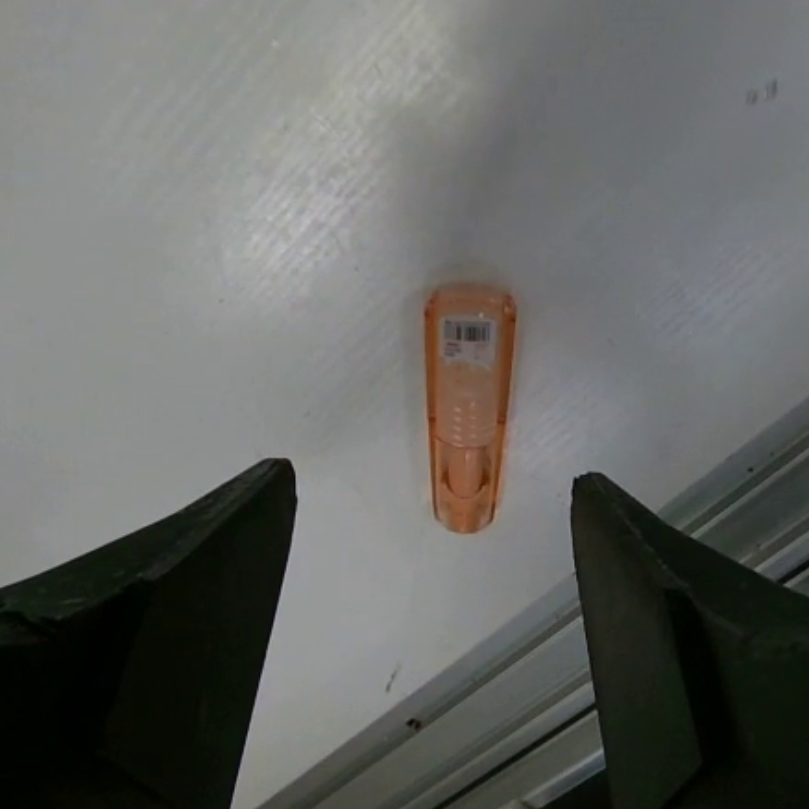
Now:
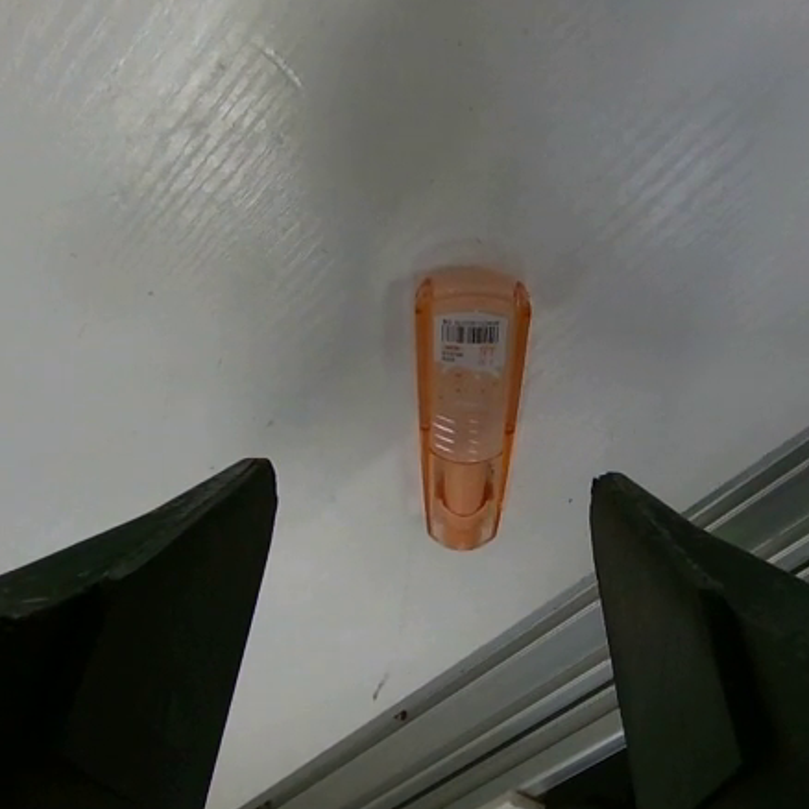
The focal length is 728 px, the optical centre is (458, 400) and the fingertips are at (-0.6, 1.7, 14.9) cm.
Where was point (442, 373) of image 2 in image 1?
[445, 367]
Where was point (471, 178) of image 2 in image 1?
[471, 211]
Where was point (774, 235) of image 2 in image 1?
[719, 259]
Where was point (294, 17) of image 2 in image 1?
[340, 93]
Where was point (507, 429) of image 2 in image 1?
[499, 419]
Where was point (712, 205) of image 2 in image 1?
[668, 233]
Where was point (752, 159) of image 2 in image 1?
[696, 197]
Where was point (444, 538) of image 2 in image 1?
[448, 522]
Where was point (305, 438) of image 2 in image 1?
[335, 429]
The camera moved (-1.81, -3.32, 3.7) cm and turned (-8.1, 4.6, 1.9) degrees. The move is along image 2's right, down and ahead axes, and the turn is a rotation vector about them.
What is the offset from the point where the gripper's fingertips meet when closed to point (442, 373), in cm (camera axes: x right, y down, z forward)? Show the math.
Same point in image 1: (445, 367)
Lens distortion: small
Without the rotation = (445, 367) rotated by (8.1, -4.6, -1.9) degrees = (383, 264)
Parallax in y = 264 − 373 = -109 px
Pixels from centre = 264 − 400 = -136 px
Depth = (focal length × move down − pixels from centre × move ahead) / parallax = (728 × (-3.32) − (-136) × 3.7) / (-109) = (-2416.96 − (-503.2)) / (-109) = -1913.76 / (-109) = 17.6 cm
Right of the camera = (x − centre x) × depth / focal length = (442 − 458) × 17.6 / 728 = -0.4 cm
Down from the camera = (y − centre y) × depth / focal length = (373 − 400) × 17.6 / 728 = -0.7 cm
Offset = (right, down, depth) − fingertips = (-0.4, -0.7, 17.6) − (-0.6, 1.7, 14.9) = (0.2, -2.4, 2.7) cm
Would the fingertips close on that exact spot? no
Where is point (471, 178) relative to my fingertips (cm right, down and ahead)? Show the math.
Same point in image 1: (471, 211)
Lens distortion: small
Without the rotation = (471, 211) rotated by (8.1, -4.6, -1.9) degrees = (403, 96)
Parallax in y = 96 − 178 = -82 px
Pixels from centre = 96 − 400 = -304 px
Depth = (focal length × move down − pixels from centre × move ahead) / parallax = (728 × (-3.32) − (-304) × 3.7) / (-82) = (-2416.96 − (-1124.8)) / (-82) = -1292.16 / (-82) = 15.8 cm
Right of the camera = (x − centre x) × depth / focal length = (471 − 458) × 15.8 / 728 = 0.3 cm
Down from the camera = (y − centre y) × depth / focal length = (178 − 400) × 15.8 / 728 = -4.8 cm
Offset = (right, down, depth) − fingertips = (0.3, -4.8, 15.8) − (-0.6, 1.7, 14.9) = (0.9, -6.5, 0.9) cm
Would the fingertips close on that exact spot? no
